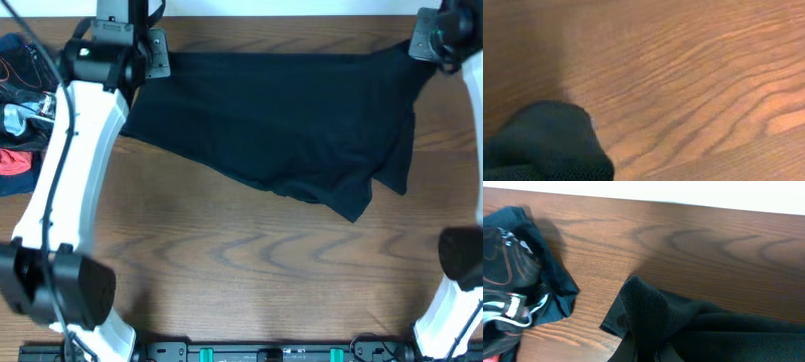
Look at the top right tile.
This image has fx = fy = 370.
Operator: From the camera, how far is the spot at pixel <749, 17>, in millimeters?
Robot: Maybe 464 millimeters.
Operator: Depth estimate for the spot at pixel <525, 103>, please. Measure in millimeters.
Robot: It's 368 millimeters away.
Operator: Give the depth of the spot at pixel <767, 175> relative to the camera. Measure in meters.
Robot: It's about 0.444 meters away.
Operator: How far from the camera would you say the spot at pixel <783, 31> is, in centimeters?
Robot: 47.6 centimeters from the camera.
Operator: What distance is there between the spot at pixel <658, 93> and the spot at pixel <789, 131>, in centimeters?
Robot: Approximately 15.8 centimeters.
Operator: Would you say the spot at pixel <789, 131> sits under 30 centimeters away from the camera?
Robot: no
